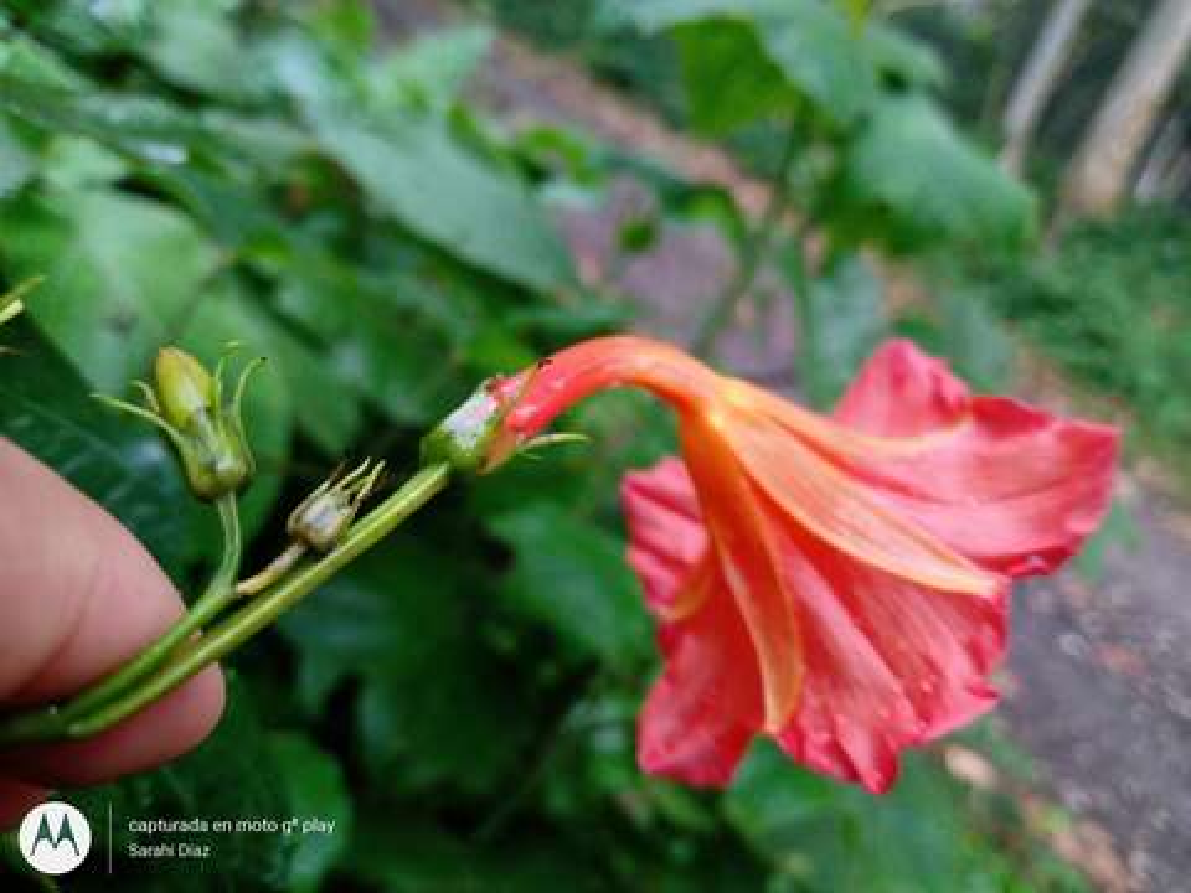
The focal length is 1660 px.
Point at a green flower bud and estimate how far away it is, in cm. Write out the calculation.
Position in the image: (199, 422)
Endpoints: (160, 350), (236, 489)
Span in the image = sqrt((236 - 160)^2 + (489 - 350)^2) = 158 px
Physical span ≈ 1.4 cm
Distance from the camera = focal length * physical span / span in the image = 1660 * 1.4 / 158 = 14.7 cm
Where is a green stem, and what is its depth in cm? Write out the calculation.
Position in the image: (269, 604)
Endpoints: (75, 737), (447, 475)
Span in the image = sqrt((447 - 75)^2 + (737 - 475)^2) = 455 px
Physical span ≈ 4.0 cm
Distance from the camera = focal length * physical span / span in the image = 1660 * 4.0 / 455 = 14.6 cm
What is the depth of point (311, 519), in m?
0.15
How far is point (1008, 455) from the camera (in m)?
0.21
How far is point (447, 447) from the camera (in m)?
0.16
